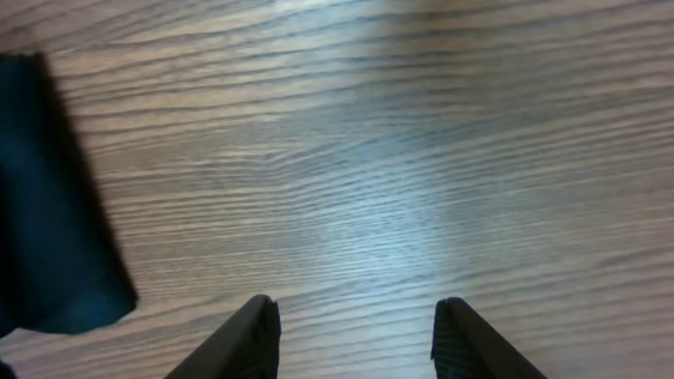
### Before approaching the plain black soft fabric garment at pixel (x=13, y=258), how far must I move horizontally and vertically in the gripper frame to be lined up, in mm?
left 197 mm, down 92 mm

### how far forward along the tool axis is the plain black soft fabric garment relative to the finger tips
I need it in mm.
around 138 mm

